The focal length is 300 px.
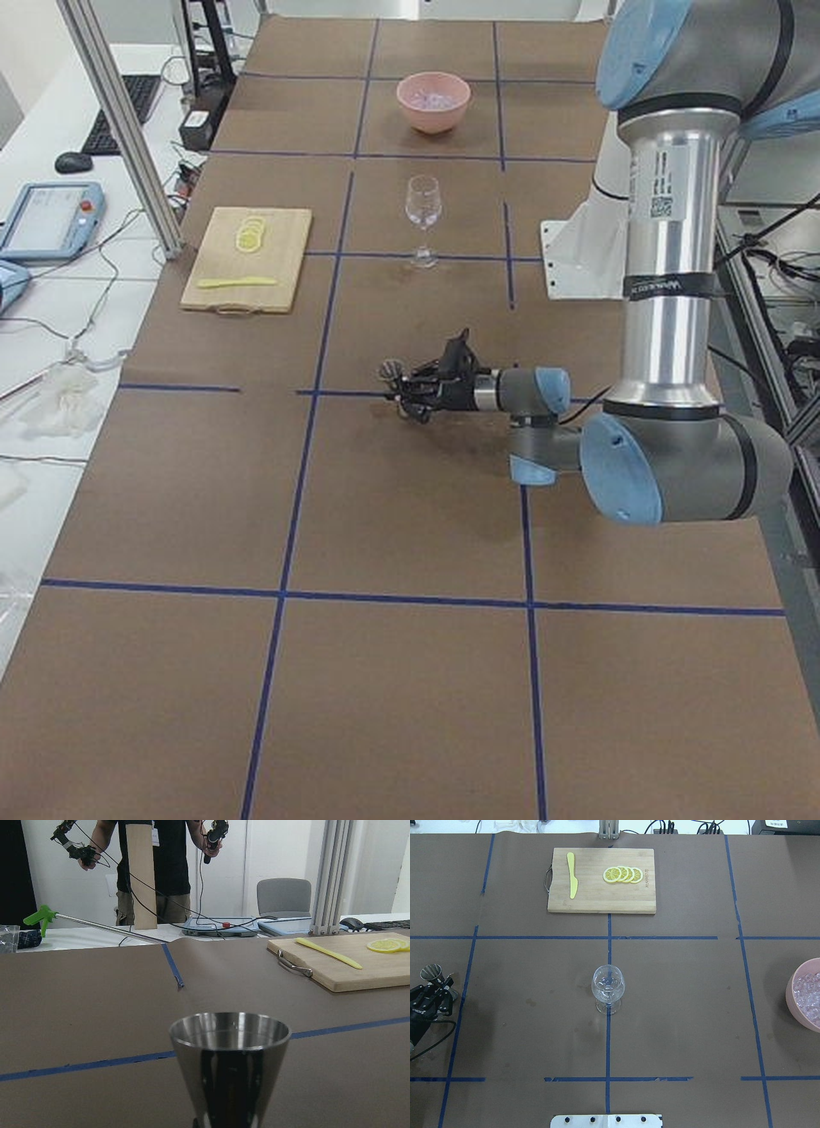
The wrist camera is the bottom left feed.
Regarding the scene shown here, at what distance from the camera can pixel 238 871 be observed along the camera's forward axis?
2.584 m

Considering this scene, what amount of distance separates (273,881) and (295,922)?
1109mm

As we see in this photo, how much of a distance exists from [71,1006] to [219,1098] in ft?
0.968

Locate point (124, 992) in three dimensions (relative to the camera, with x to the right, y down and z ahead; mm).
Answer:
(-118, 25, 434)

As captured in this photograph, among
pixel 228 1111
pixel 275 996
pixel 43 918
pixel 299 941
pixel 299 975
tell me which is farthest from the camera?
pixel 43 918

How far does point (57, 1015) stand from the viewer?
1.230ft

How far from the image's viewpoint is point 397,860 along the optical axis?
220.7cm

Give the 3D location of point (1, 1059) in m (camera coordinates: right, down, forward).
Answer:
(-0.202, 0.083, 0.295)

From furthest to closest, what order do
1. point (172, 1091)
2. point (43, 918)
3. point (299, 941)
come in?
point (43, 918) > point (299, 941) > point (172, 1091)

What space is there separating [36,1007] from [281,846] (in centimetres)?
264.2

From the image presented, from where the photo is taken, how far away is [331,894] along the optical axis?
0.685m

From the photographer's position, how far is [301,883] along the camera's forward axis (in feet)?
7.460

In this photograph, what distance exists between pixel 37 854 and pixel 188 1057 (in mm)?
2540

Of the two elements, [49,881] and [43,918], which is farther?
[49,881]

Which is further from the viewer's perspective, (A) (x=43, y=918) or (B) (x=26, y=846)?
(B) (x=26, y=846)

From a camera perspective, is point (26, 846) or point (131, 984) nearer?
point (131, 984)

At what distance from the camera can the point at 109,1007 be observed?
393mm

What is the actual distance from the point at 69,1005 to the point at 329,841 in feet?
2.004

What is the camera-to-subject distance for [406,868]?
7.072 ft

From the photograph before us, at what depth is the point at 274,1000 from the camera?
41.4 cm

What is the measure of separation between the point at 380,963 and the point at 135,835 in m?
0.969

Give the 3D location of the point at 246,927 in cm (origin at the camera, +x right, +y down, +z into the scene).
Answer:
(15.4, -17.9, 111.9)

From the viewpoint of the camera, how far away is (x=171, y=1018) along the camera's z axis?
1.204ft
